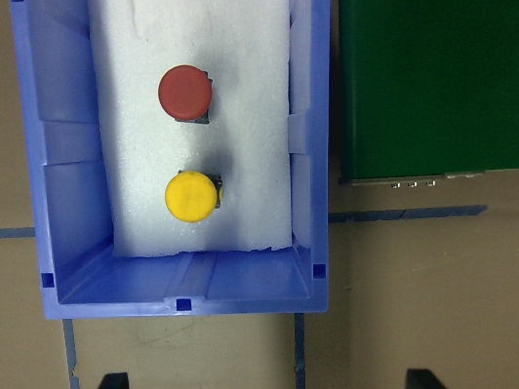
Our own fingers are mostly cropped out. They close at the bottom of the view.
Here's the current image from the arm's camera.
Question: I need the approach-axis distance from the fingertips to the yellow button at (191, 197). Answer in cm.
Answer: 19

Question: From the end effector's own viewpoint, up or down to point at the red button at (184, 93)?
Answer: up

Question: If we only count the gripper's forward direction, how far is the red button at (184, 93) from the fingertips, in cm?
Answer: 17

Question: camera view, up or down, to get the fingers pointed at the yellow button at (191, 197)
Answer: up

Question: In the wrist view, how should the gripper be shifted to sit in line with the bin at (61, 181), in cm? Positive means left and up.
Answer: [14, 7]

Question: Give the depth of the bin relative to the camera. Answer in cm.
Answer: 34

